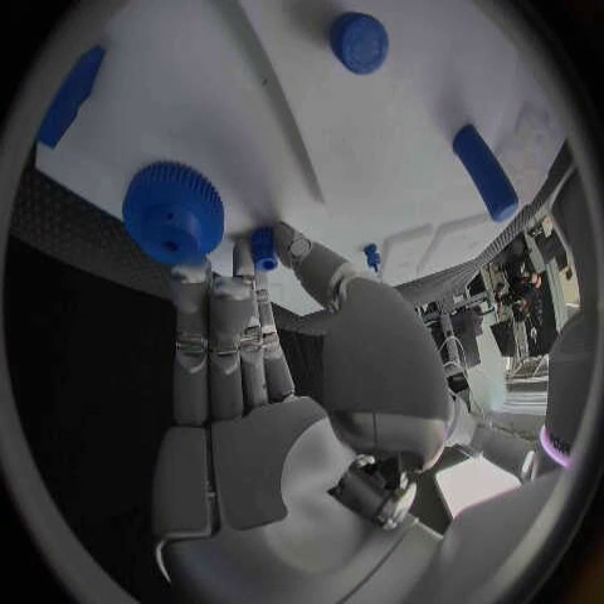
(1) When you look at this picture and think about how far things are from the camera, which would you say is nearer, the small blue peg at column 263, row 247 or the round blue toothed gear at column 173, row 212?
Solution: round blue toothed gear
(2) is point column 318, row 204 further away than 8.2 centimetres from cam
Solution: yep
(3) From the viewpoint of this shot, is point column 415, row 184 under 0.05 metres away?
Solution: nope
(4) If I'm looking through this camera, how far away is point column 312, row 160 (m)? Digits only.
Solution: 0.066
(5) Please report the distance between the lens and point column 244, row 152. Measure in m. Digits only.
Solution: 0.066
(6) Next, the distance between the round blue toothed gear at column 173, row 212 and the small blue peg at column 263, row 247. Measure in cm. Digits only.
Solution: 6.0
